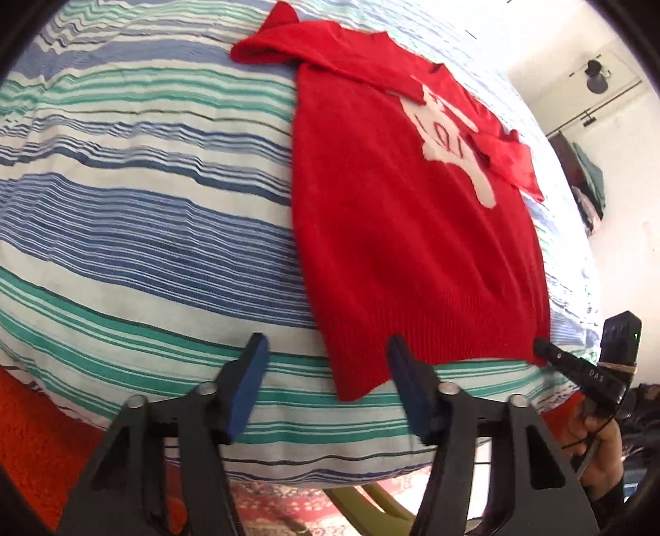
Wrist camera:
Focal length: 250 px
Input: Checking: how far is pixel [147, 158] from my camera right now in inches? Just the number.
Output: 4.6
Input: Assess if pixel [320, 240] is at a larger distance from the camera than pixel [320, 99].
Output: no
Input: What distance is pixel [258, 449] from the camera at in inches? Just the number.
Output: 3.9
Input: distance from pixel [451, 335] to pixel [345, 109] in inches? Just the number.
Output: 7.8
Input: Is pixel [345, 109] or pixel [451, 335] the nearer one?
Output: pixel [451, 335]
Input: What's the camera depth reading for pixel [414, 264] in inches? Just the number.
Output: 6.4
